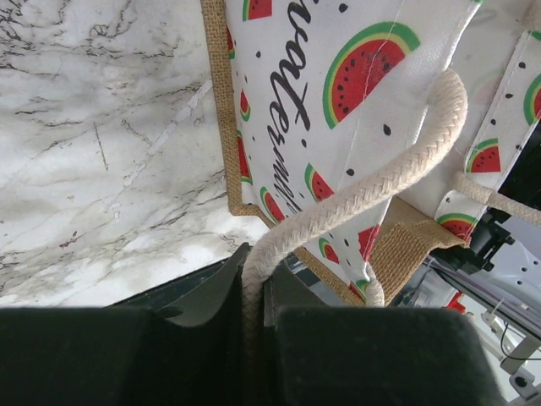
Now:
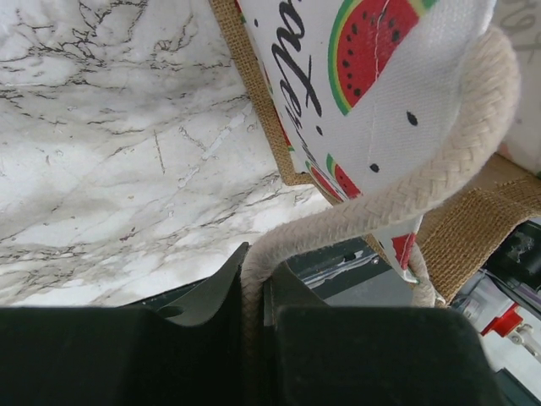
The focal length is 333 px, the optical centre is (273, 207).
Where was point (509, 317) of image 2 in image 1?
[453, 306]
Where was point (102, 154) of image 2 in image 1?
[35, 148]
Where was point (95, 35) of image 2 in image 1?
[20, 13]
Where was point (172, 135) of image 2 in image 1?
[114, 128]
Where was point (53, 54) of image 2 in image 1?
out of view
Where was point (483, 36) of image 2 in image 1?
moved
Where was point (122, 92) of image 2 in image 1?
[55, 79]
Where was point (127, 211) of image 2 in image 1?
[66, 214]
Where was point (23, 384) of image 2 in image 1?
on the gripper
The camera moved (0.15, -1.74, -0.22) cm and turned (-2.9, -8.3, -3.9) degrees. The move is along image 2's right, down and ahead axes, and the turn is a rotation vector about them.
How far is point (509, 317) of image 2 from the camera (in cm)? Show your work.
In image 1: (453, 306)
Lens distortion: small
With the camera's turn undone = (453, 306) rotated by (2.9, 8.3, 3.9) degrees = (510, 311)
Shift in y = 311 − 317 = -6 px, too small to triangulate
Estimated depth ≈ 123.7 cm
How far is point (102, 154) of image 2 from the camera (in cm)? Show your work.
In image 1: (35, 148)
Lens distortion: small
With the camera's turn undone = (35, 148) rotated by (2.9, 8.3, 3.9) degrees = (104, 123)
Shift in y = 123 − 154 = -31 px
Pixels from centre = 123 − 207 = -84 px
Depth = (focal length × move down − pixels from centre × move ahead) / shift = (333 × (-1.74) − (-84) × (-0.22)) / (-31) = (-579.42 − 18.48) / (-31) = -597.9 / (-31) = 19.3 cm
